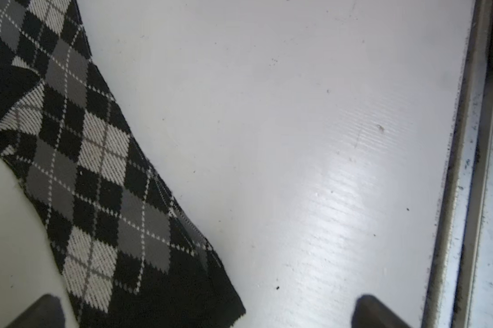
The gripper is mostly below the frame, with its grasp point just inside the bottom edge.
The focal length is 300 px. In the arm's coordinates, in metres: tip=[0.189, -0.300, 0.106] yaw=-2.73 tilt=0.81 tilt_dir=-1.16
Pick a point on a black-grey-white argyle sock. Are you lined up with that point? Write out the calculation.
Black-grey-white argyle sock: at (152, 294)
Spot straight below the gripper: (207, 288)
Error right in the picture ≈ -0.032 m
Error up in the picture ≈ -0.003 m
Picture right, in the arm's axes = (cos(yaw), sin(yaw)) = (cos(-2.73), sin(-2.73)) = (-0.916, -0.400)
Picture up, in the arm's axes = (-sin(yaw), cos(yaw)) = (0.400, -0.916)
Move = error right × picture right + error up × picture up = -0.032 × (-0.916, -0.400) + (-0.003) × (0.400, -0.916) = (0.028, 0.016) m
Target = tip + move = (0.189, -0.300) + (0.028, 0.016) = (0.217, -0.284) m
Distance to move = √(0.028² + 0.016²) = 0.032 m
Lined up (within 0.02 m)? 0.032 ≥ 0.02, so no
